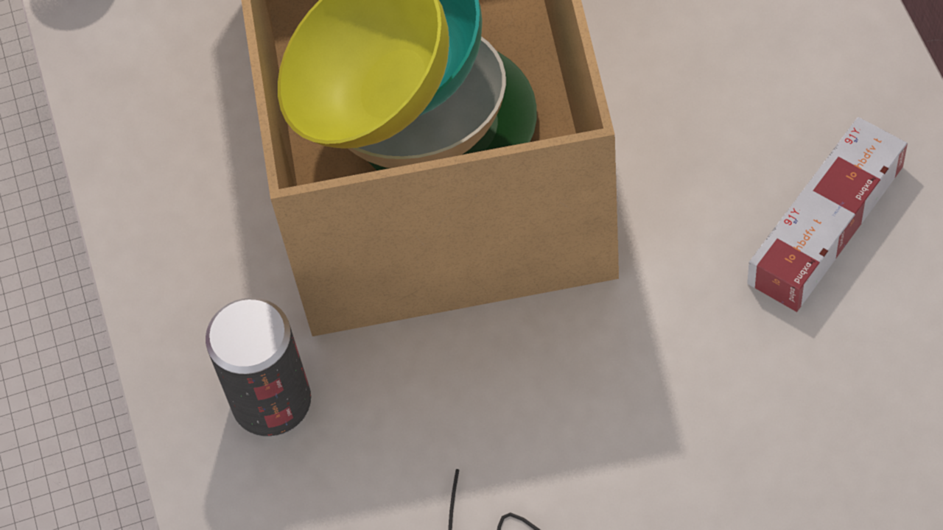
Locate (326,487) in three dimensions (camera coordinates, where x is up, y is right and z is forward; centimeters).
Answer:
(-17.8, -11.6, 167.9)

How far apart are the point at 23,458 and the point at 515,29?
3.415ft

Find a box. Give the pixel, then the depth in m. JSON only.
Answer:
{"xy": [826, 214], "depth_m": 1.723}

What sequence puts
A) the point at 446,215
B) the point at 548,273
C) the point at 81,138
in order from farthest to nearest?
the point at 81,138 > the point at 548,273 > the point at 446,215

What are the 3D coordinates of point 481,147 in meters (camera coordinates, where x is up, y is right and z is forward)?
(0.102, 0.009, 1.819)

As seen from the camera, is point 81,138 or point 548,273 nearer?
point 548,273

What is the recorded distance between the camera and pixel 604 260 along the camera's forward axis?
1.722 meters

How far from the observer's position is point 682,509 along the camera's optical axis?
5.403ft

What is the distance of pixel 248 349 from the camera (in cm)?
160.7

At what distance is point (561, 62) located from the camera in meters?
1.842

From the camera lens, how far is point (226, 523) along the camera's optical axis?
5.478ft

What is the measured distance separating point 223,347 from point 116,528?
100.6 centimetres

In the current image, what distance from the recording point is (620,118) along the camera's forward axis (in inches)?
72.11

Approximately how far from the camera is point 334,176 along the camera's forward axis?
1821 millimetres

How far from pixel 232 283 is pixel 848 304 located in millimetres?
515

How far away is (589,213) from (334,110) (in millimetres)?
227

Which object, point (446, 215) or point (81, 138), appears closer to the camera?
point (446, 215)

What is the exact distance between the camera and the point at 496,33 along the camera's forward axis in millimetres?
1883
